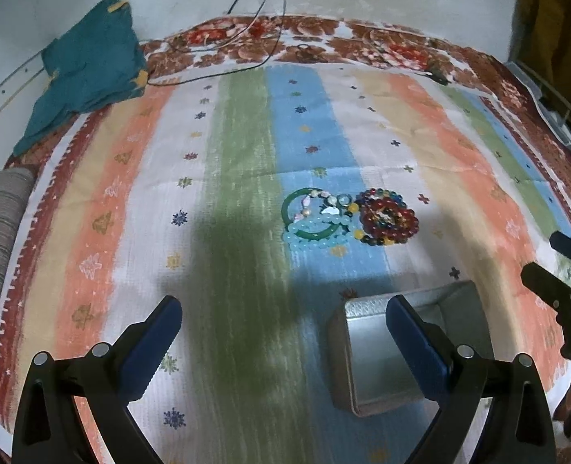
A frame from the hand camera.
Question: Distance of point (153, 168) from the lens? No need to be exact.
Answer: It's about 0.34 meters away.

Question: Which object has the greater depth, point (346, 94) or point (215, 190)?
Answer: Point (346, 94) is further away.

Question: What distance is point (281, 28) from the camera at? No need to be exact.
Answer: It's about 0.64 meters away.

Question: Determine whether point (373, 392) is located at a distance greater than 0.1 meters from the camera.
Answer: Yep.

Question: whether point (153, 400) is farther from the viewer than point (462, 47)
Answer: Nope.

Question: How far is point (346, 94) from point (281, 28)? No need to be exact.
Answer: About 0.45 meters.

